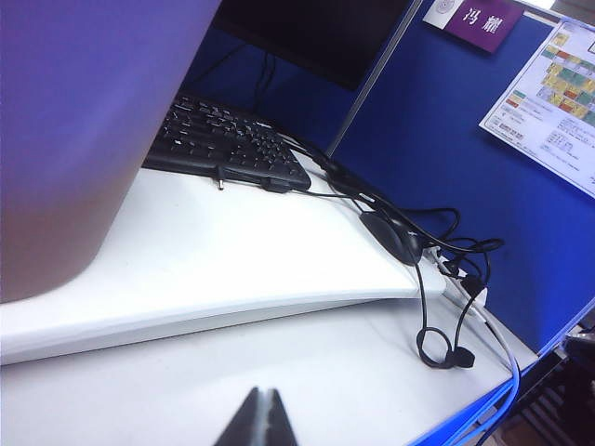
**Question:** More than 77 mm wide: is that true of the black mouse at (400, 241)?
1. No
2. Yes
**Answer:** 1

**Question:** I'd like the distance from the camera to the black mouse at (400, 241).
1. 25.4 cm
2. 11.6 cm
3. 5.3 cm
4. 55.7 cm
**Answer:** 4

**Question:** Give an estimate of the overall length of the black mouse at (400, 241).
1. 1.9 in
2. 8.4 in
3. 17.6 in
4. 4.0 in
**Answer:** 4

